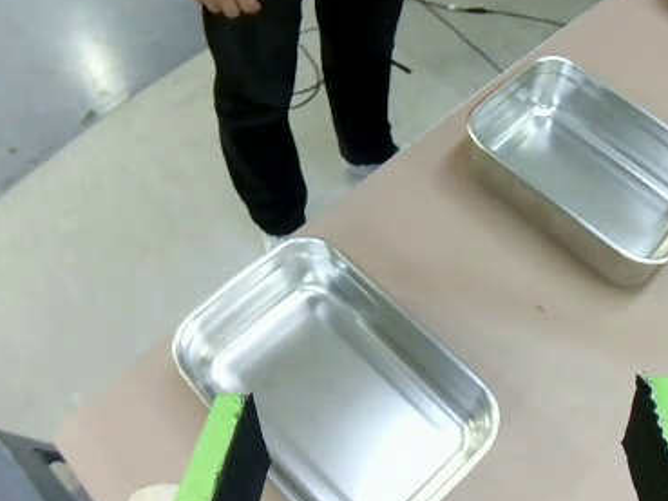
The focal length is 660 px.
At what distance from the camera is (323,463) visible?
0.411 meters

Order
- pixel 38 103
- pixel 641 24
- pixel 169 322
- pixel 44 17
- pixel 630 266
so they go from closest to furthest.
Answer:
pixel 630 266, pixel 641 24, pixel 169 322, pixel 38 103, pixel 44 17

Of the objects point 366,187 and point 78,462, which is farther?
point 366,187

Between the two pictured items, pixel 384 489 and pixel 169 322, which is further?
pixel 169 322

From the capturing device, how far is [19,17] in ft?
6.653

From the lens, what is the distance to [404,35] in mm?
1883

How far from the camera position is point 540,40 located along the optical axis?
184.6 cm

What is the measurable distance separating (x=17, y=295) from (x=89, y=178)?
366 millimetres

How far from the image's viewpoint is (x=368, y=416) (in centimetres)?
42.6

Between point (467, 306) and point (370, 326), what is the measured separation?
7.4cm

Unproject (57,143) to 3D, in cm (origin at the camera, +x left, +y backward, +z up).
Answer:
(78.4, -172.4, 29.2)

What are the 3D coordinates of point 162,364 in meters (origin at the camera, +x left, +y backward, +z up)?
(0.122, -0.450, -0.080)

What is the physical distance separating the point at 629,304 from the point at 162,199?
133.6 centimetres

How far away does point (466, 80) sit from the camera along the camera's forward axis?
178.4cm

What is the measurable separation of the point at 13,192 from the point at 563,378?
1622 mm

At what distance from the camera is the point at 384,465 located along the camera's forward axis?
1.343 feet

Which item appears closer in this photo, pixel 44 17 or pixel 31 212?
pixel 31 212

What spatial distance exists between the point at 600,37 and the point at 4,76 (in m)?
1.882

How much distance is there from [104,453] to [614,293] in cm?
38.5

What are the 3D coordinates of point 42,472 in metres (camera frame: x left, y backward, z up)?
(0.456, -0.913, -0.344)

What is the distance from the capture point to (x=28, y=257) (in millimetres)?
1553

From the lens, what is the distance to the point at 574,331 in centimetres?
44.7

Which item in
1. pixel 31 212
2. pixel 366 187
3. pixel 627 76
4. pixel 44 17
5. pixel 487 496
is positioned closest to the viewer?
pixel 487 496
